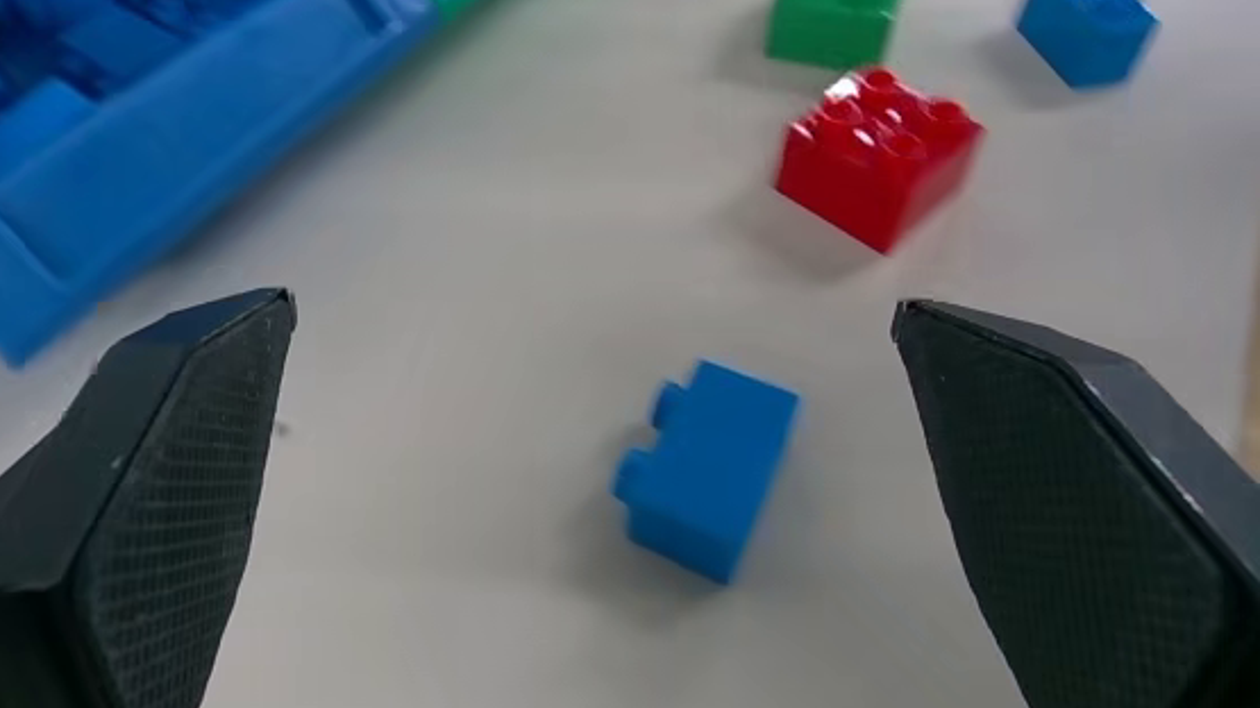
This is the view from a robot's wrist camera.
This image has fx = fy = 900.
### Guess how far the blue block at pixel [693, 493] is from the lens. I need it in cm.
about 15.0 centimetres

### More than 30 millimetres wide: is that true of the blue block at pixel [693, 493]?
no

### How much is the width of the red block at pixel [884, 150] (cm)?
about 3.8 centimetres

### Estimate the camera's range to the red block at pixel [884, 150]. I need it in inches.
about 7.8 inches

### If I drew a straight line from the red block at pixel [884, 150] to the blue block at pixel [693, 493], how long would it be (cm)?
about 9.5 centimetres

